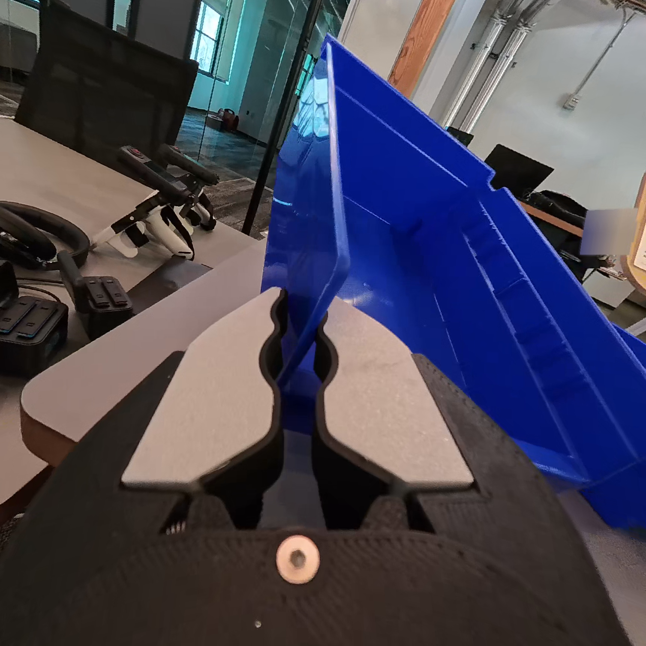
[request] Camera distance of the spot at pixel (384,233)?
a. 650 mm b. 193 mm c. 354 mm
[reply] c. 354 mm
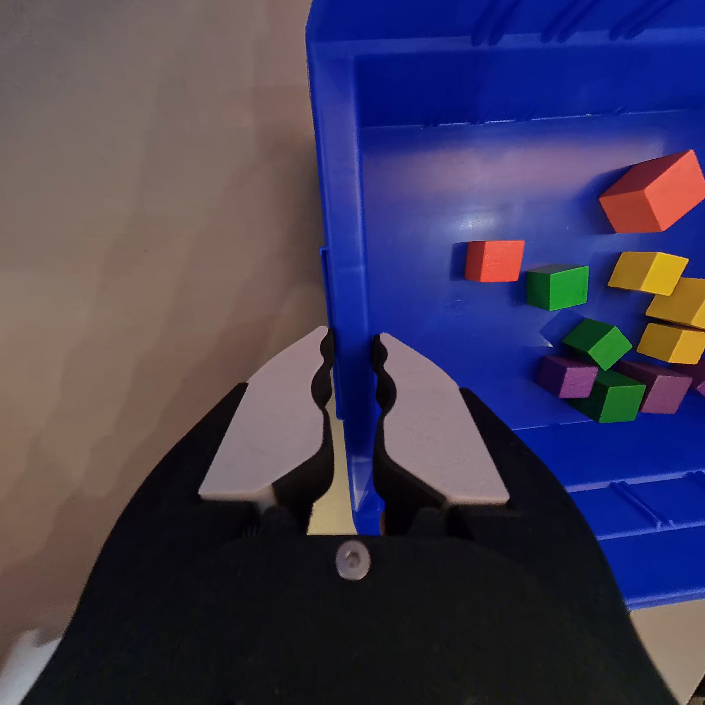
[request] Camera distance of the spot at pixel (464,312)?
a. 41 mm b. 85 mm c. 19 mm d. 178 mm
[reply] d. 178 mm
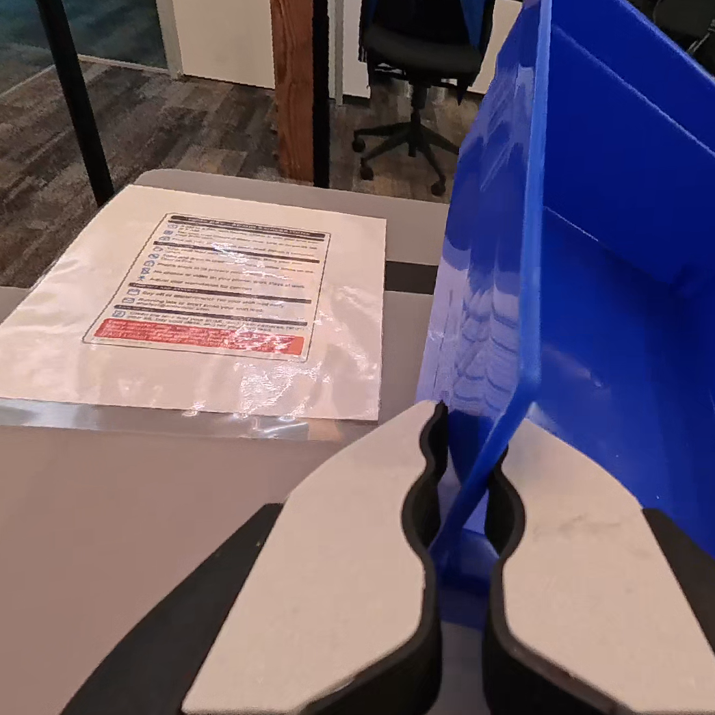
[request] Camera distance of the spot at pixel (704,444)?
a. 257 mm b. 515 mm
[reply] a. 257 mm
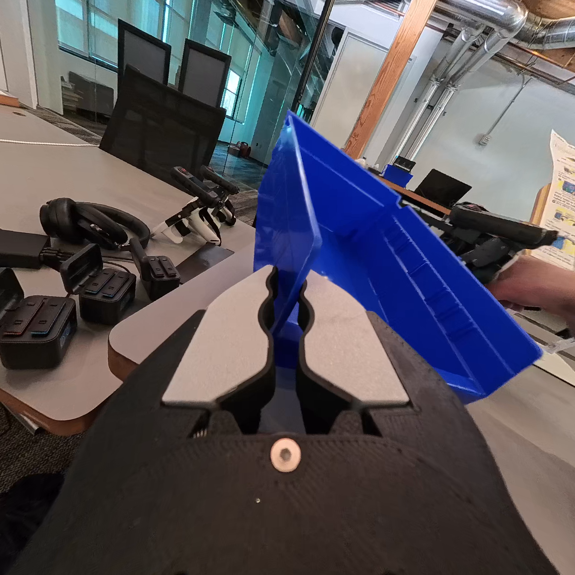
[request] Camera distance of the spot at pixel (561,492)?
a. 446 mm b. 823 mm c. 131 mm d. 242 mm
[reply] d. 242 mm
